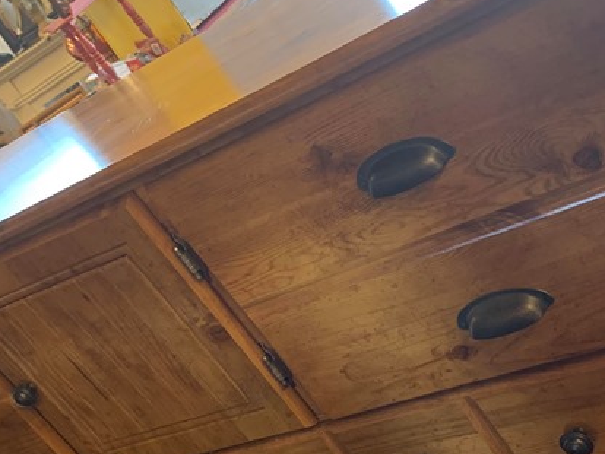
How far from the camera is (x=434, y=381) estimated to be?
119 cm

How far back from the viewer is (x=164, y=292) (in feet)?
4.11

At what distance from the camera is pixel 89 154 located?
132cm

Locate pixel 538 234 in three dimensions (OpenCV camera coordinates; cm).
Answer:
(24, 1, 101)

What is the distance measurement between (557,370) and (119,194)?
20.9 inches

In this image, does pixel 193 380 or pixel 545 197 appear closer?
pixel 545 197

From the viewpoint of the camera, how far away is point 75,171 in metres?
1.27

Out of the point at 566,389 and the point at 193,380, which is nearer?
the point at 566,389

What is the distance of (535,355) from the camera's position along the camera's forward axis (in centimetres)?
111

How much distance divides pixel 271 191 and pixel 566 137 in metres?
0.33

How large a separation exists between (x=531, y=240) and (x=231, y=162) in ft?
1.07

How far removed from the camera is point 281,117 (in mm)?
1055

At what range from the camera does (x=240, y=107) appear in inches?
41.2

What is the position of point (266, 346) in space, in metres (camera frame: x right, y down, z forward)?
(-0.04, 0.15, 1.25)

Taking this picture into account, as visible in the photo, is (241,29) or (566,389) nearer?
(566,389)

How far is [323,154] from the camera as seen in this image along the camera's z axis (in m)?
1.06

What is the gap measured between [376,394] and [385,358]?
0.22 ft

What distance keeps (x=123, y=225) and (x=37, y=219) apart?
111 mm

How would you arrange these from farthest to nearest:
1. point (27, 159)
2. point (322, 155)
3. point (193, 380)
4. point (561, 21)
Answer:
point (27, 159) → point (193, 380) → point (322, 155) → point (561, 21)

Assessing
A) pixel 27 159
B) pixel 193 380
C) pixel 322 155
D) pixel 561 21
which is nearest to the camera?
pixel 561 21

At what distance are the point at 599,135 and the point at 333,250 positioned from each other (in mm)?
325

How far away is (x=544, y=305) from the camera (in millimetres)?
1051

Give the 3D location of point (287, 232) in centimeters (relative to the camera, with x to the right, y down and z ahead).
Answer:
(-2, 1, 113)
